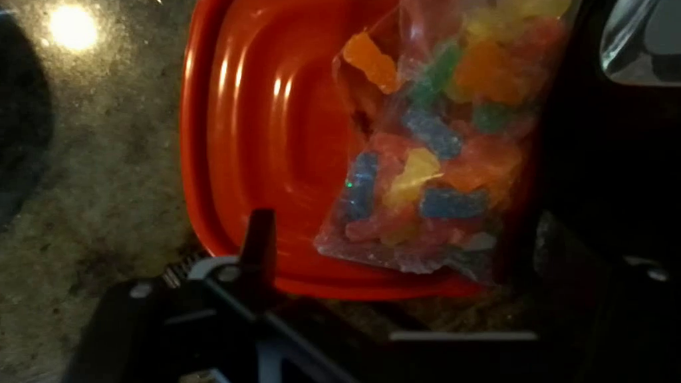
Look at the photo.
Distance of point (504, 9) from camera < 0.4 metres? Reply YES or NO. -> YES
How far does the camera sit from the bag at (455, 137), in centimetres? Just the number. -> 19.5
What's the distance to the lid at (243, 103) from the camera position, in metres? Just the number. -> 0.208
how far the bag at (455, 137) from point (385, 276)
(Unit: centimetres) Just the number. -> 7.4
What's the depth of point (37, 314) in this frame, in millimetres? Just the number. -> 236
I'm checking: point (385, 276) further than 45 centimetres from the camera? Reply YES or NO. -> NO
